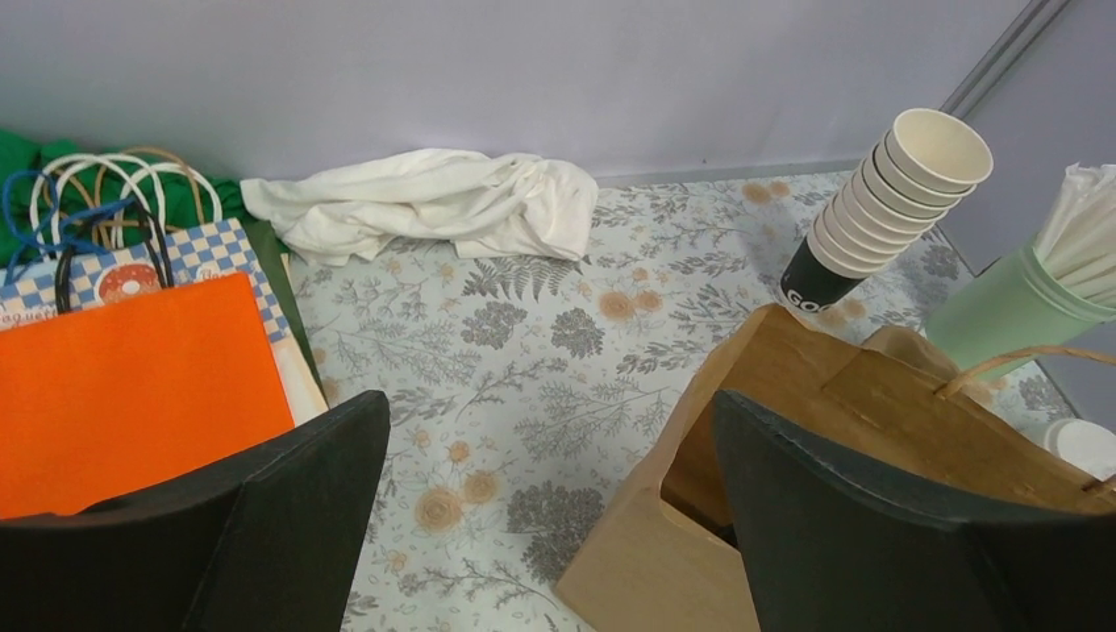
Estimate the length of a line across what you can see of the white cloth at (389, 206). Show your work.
Actual size ≈ 38.6 cm
Edge pixels: (248, 210), (595, 202)
Apparent size = √((595 - 248)² + (210 - 202)²) = 347 px
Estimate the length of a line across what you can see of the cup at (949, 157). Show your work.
Actual size ≈ 8.6 cm
Edge pixels: (892, 126), (984, 177)
Apparent size = √((984 - 892)² + (177 - 126)²) = 105 px
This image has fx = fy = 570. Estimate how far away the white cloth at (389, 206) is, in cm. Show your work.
Distance from the camera = focal length · actual size / apparent size = 570 · 38.6 / 347 = 63.4 cm
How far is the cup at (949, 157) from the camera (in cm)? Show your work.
Distance from the camera = focal length · actual size / apparent size = 570 · 8.6 / 105 = 46.7 cm
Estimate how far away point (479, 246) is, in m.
0.643
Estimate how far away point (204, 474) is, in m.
0.086
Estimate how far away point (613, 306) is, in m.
0.641
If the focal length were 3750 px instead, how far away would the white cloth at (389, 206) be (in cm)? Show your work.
Distance from the camera = focal length · actual size / apparent size = 3750 · 38.6 / 347 = 417.1 cm
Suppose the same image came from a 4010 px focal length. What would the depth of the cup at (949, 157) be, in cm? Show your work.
Distance from the camera = focal length · actual size / apparent size = 4010 · 8.6 / 105 = 328.4 cm
